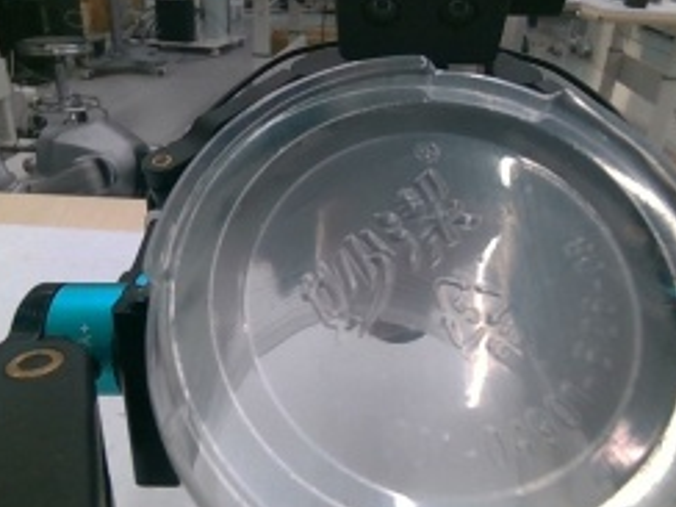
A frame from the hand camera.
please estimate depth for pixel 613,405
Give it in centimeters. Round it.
about 7cm
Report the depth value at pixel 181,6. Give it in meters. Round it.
about 4.53m
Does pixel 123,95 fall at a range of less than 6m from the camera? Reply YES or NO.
YES
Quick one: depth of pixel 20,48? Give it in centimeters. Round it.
about 260cm
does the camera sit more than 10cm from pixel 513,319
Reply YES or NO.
NO
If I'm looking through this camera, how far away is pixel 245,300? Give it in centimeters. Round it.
about 7cm
